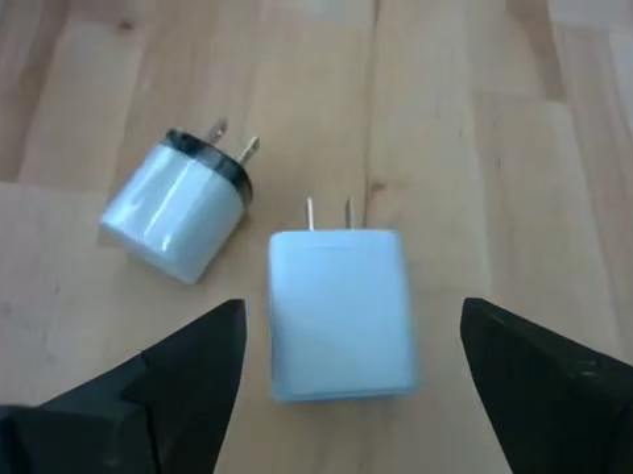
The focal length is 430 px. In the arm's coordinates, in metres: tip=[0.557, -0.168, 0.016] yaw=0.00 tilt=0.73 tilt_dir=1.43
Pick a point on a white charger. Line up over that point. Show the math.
White charger: at (342, 324)
Where the gripper would land: (357, 315)
Offset right in the image: about -0.004 m
Offset up in the image: about -0.003 m
Image right, in the arm's axes = (cos(yaw), sin(yaw)) = (cos(0.00), sin(0.00)) = (1.000, 0.000)
Image up, in the arm's axes = (-sin(yaw), cos(yaw)) = (0.000, 1.000)
Move = offset right * image right + offset up * image up = -0.004 * (1.000, 0.000) + (-0.003) * (0.000, 1.000) = (-0.004, -0.003) m
New position = tip + move = (0.557, -0.168) + (-0.004, -0.003) = (0.553, -0.171) m
Length of the move = sqrt((-0.004)^2 + (-0.003)^2) = 0.005 m
Lined up before the move (within 0.02 m)? 0.005 < 0.02, so yes
